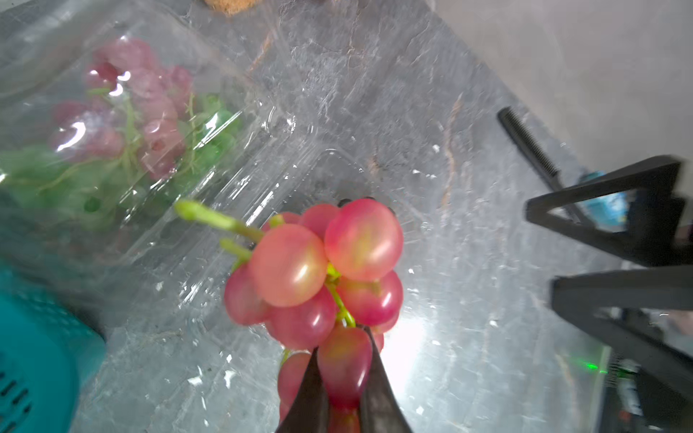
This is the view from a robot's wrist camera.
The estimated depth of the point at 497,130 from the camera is 35 cm.
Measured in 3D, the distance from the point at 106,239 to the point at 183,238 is 5 cm.
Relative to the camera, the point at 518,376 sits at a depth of 27 cm.
